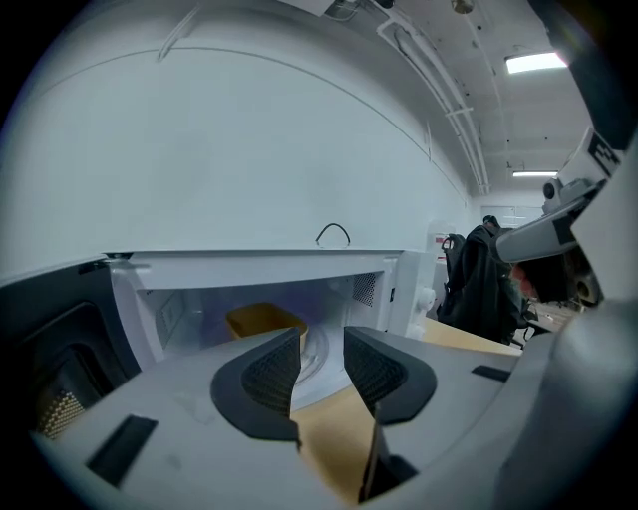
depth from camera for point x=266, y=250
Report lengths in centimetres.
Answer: About 12.4 centimetres
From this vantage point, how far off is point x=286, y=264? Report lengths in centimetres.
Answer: About 13.5 centimetres
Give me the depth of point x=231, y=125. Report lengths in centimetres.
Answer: About 47.6 centimetres
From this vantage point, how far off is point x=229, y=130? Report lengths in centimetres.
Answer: About 47.9 centimetres
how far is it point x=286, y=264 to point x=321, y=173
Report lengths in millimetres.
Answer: About 744 millimetres
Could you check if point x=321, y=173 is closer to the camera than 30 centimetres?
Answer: No
